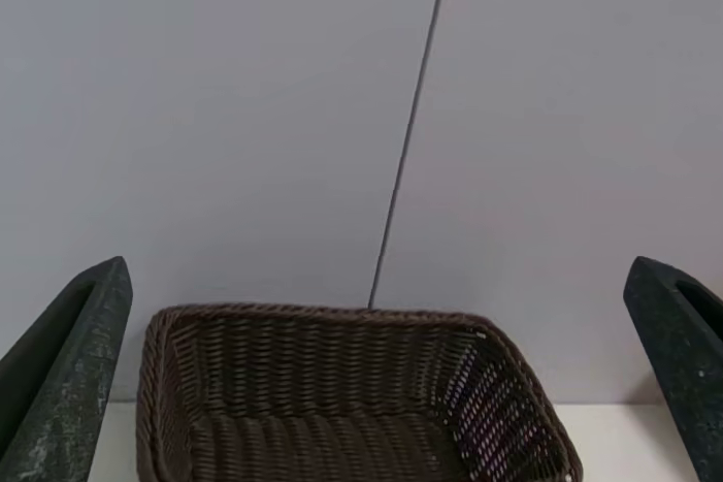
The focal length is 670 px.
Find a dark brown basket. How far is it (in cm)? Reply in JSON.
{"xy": [351, 429], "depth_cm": 58.2}
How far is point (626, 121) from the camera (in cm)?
51.1
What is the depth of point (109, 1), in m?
0.412
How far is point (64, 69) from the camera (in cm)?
42.9
